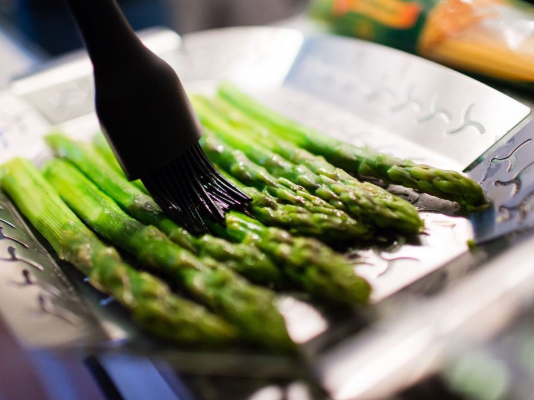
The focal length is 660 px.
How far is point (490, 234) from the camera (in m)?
0.284
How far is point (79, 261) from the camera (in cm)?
29.0
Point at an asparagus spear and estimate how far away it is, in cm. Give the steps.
Pixel: (288, 254)
Opposite edges: (93, 141), (367, 298)
Size in pixels = √((367 − 93)² + (298 − 141)²) = 316 px
Real size ≈ 13.0 cm
Depth = focal length × real size / size in pixels = 660 × 13.0 / 316 = 27.2 cm
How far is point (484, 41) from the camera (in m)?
0.407
